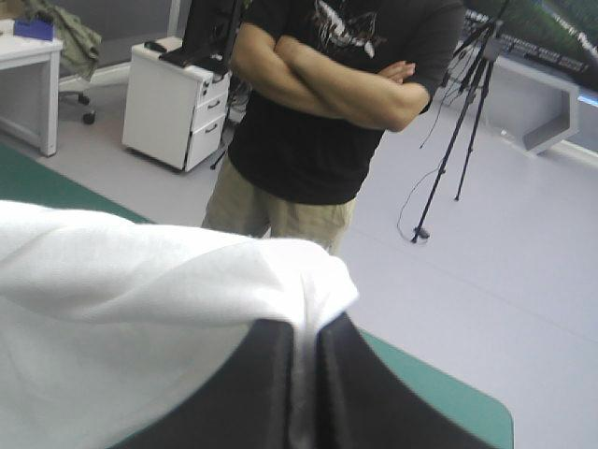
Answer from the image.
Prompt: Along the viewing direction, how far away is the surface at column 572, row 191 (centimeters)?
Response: about 409.9 centimeters

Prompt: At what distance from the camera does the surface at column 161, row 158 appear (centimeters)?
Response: about 262.8 centimeters

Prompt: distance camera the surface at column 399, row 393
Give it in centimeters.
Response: about 7.5 centimeters

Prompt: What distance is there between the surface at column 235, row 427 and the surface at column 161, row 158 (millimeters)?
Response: about 2692 millimeters

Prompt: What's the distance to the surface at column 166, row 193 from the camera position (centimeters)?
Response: about 248.3 centimeters

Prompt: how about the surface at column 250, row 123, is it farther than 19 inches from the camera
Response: yes

